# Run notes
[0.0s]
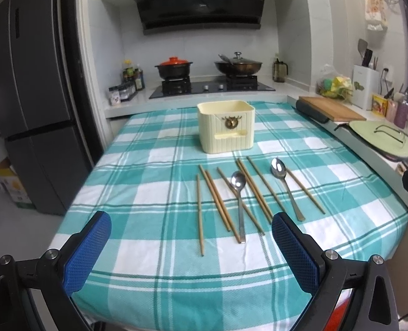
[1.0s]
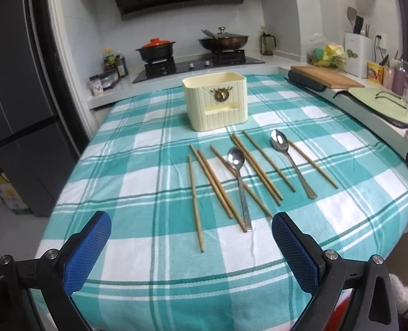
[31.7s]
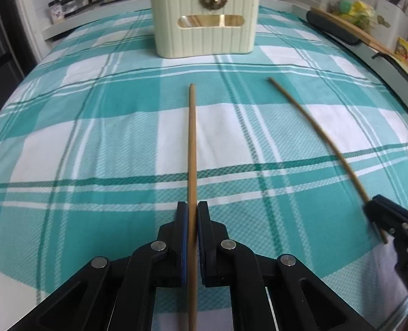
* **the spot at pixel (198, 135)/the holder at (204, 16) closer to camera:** the spot at pixel (198, 135)
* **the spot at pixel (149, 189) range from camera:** 0.14 m
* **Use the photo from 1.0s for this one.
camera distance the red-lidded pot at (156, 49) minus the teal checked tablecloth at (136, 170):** 0.52 m
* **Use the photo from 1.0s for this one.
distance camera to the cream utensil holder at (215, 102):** 0.46 m
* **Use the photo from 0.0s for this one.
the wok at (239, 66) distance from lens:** 1.03 m
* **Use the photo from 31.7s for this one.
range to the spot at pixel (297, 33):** 0.38 m
